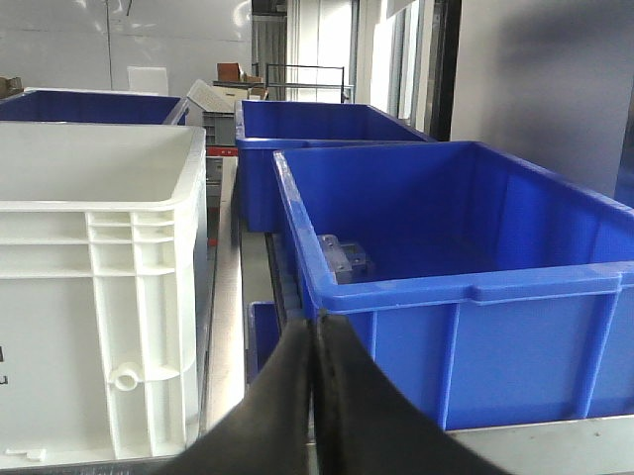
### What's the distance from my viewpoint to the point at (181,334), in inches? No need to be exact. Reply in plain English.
Along the camera's viewing axis, the point at (181,334) is 14 inches out.

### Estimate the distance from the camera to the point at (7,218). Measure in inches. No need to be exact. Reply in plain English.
Relative to the camera, the point at (7,218) sits at a depth of 12 inches.

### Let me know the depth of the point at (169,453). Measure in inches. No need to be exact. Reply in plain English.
The point at (169,453) lies at roughly 15 inches from the camera.

